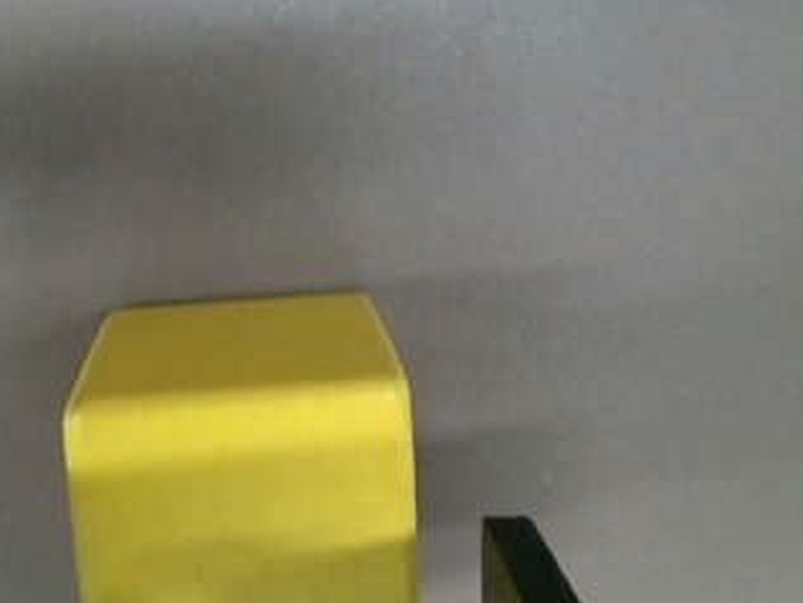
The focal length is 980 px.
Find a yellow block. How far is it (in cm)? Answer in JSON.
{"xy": [234, 429], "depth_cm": 14.0}
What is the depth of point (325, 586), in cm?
14.3
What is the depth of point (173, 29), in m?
0.17
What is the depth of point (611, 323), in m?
0.18
